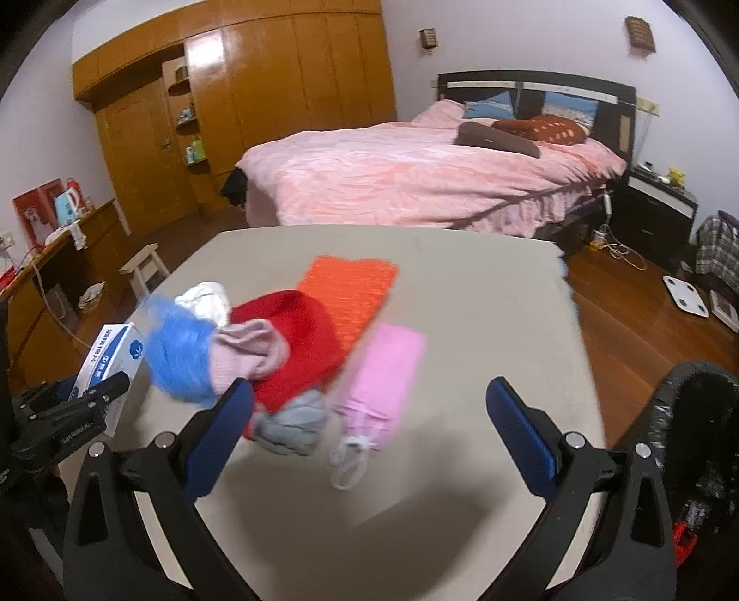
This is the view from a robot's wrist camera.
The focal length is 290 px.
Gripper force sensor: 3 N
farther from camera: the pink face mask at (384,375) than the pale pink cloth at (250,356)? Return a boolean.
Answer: True
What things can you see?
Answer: There is a table with a pile of colourful cloth items, a pink face mask and a box, with a bed, wooden cupboards, a stool and a black-lined bin around it.
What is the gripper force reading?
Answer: The gripper force sensor reads 3 N.
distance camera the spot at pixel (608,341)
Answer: About 73.3 cm.
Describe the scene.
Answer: This is a bedroom with wooden cupboards and a large bed covered in pink bedding. In front is a pale table holding a heap of soft items in blue, red, orange, grey and pink. The black gripper's open jaws are at the bottom of the view.
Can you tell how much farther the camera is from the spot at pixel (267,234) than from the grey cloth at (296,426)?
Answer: About 29.8 cm.
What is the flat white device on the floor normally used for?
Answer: It looks like a bathroom scale, which is used for weighing people.
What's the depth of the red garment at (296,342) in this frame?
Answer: About 17.6 cm.
